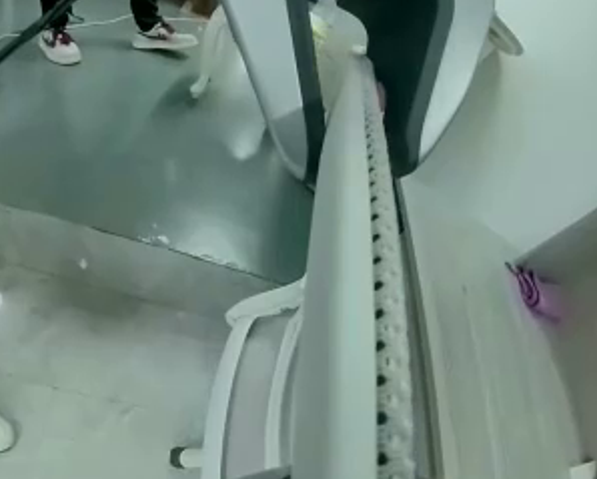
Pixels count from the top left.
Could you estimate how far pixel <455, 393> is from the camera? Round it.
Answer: 28 cm.
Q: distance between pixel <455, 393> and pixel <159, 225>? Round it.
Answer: About 78 cm apart.
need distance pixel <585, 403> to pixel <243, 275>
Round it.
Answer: 85 cm or so.
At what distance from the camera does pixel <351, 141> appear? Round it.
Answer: Maybe 11 cm.
